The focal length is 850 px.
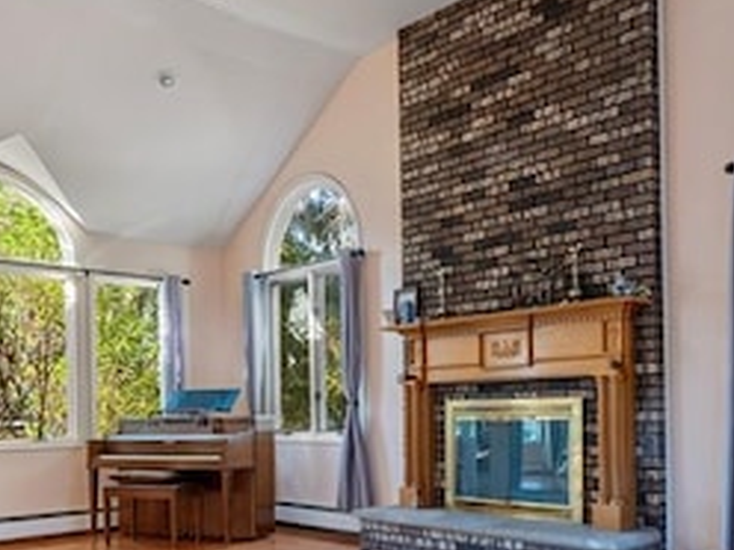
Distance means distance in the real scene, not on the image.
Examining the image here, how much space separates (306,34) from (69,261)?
290cm

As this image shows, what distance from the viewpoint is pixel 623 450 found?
15.5 feet

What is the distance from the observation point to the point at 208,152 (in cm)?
761

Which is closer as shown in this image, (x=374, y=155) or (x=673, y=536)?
(x=673, y=536)

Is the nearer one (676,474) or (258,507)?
(676,474)

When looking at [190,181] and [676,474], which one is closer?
[676,474]

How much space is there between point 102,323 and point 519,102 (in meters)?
4.29

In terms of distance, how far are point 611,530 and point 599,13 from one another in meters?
3.11

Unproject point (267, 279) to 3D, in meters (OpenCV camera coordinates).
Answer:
(-0.86, 0.08, 7.99)

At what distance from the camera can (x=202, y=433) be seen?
22.8 feet

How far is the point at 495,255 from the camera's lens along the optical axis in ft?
19.1

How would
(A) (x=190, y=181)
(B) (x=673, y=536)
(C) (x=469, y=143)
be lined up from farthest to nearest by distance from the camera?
(A) (x=190, y=181)
(C) (x=469, y=143)
(B) (x=673, y=536)

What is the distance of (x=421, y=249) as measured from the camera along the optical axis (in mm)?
6424

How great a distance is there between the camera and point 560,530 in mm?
4737

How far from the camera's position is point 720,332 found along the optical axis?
4534 mm

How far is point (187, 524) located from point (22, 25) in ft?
12.7

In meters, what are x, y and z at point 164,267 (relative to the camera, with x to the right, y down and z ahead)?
(-1.86, -0.01, 8.35)

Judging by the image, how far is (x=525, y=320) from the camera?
535 cm

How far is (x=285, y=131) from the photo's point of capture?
25.2 ft

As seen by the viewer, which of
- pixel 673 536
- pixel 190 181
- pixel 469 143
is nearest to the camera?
pixel 673 536

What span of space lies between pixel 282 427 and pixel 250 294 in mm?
1257

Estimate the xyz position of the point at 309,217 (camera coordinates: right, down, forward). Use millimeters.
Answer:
(-468, -464, 7762)

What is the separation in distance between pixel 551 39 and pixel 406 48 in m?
1.47
